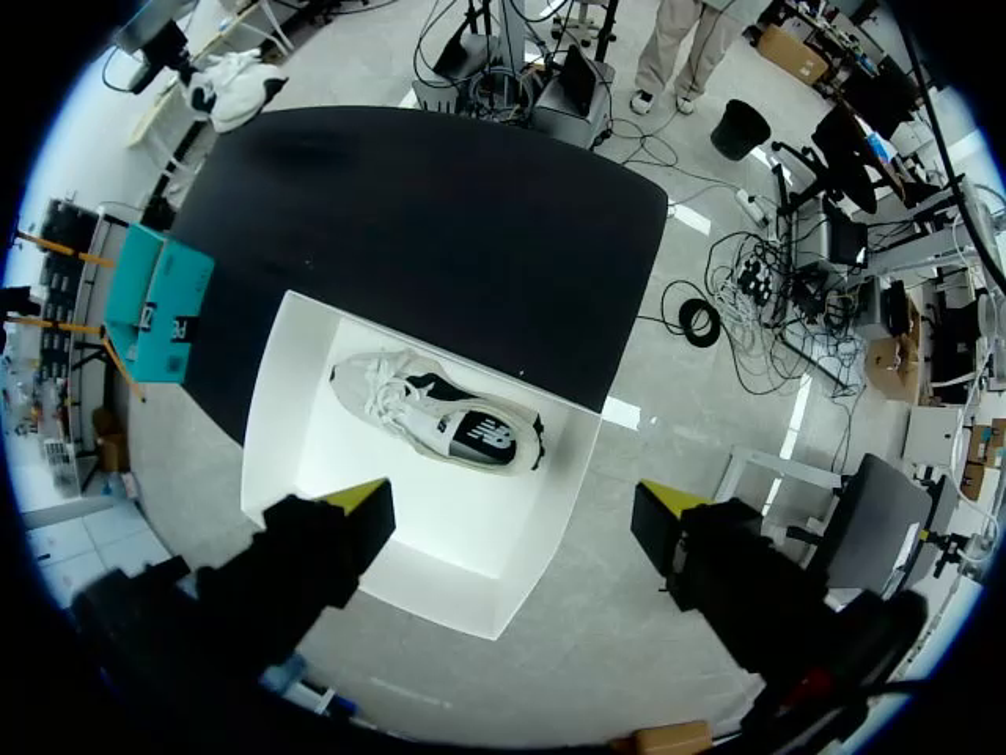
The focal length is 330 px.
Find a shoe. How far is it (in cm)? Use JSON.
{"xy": [400, 392], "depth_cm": 37.3}
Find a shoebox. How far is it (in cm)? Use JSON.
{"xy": [473, 543], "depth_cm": 44.2}
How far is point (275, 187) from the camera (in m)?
0.471
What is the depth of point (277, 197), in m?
0.470
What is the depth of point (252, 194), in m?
0.474
